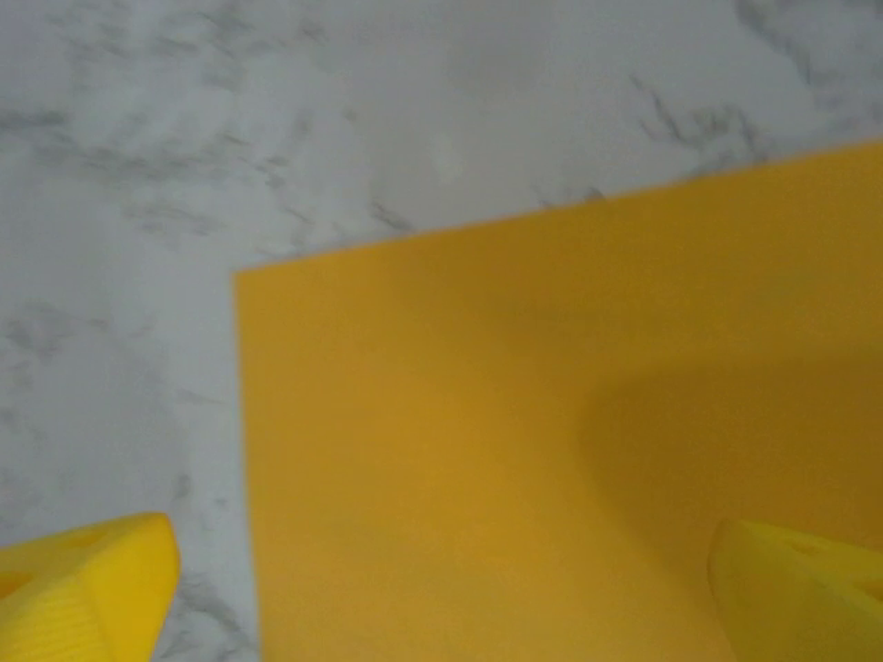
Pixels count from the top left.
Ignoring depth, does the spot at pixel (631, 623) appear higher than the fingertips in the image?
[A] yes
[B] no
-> [B] no
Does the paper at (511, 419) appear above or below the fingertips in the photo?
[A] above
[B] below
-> [A] above
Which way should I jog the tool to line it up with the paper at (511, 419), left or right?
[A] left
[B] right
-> [B] right
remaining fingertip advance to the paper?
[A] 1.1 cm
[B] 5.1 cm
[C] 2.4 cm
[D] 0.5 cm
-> [B] 5.1 cm
